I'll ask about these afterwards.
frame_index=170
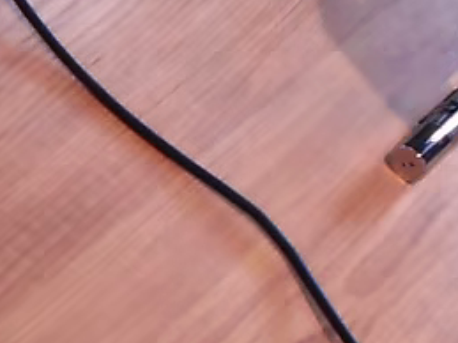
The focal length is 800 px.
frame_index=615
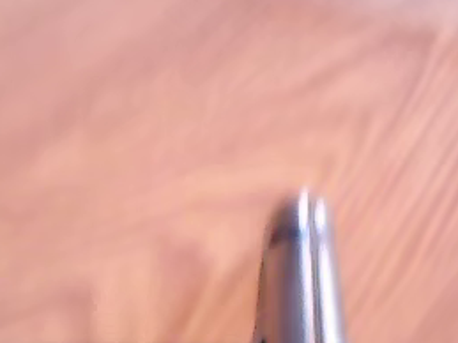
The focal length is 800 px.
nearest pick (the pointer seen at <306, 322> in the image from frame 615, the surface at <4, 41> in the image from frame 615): The pointer seen at <306, 322> in the image from frame 615
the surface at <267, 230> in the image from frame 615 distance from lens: 203 mm
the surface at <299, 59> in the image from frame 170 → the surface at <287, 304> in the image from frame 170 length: 124 mm
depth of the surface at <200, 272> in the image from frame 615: 205 mm
